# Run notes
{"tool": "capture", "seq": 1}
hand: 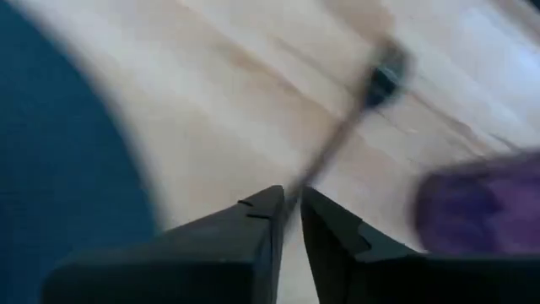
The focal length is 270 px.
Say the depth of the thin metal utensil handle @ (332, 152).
The depth of the thin metal utensil handle @ (332, 152) is 6.3 inches.
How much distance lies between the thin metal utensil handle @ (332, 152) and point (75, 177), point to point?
Measured point to point, the thin metal utensil handle @ (332, 152) and point (75, 177) are 5.1 inches apart.
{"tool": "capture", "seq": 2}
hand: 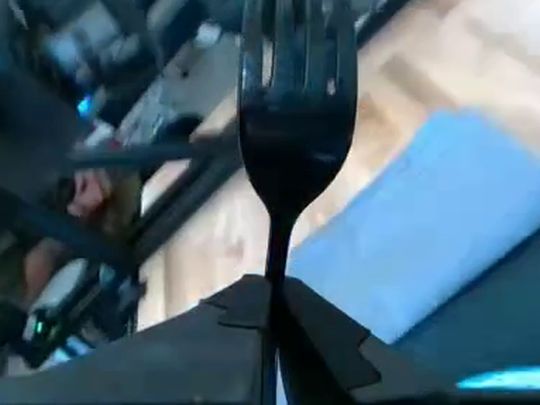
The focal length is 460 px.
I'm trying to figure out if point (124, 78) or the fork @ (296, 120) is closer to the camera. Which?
Checking point (124, 78) against the fork @ (296, 120), the one with less depth is the fork @ (296, 120).
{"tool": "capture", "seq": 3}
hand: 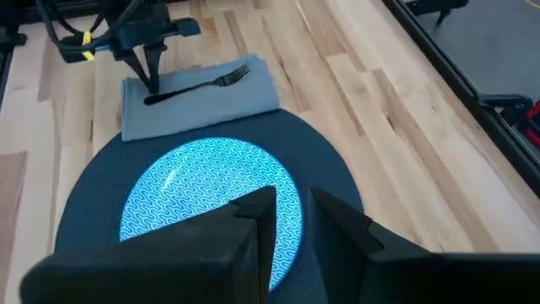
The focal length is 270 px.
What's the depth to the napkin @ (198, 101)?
Seen from the camera, the napkin @ (198, 101) lies at a depth of 17.1 inches.
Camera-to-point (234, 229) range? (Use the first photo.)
The distance between the lens and point (234, 229) is 2.5 inches.
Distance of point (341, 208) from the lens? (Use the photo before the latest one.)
The image puts point (341, 208) at a depth of 15.1 inches.
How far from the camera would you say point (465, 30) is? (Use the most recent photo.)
The camera is separated from point (465, 30) by 70.9 inches.
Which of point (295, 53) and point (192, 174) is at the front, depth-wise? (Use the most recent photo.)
Between point (295, 53) and point (192, 174), the one that comes first in depth is point (192, 174).
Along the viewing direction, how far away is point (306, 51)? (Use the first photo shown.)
Point (306, 51) has a depth from the camera of 6.5 inches.
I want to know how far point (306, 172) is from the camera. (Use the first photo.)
Point (306, 172) lies at roughly 6.1 inches from the camera.
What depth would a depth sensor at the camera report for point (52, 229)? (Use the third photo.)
From where the picture was taken, point (52, 229) is about 13.3 inches away.
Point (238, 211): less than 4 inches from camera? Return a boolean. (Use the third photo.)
true
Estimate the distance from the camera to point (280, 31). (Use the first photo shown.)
The camera is separated from point (280, 31) by 6.4 inches.
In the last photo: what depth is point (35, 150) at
Relative to the camera, point (35, 150) sits at a depth of 15.4 inches.
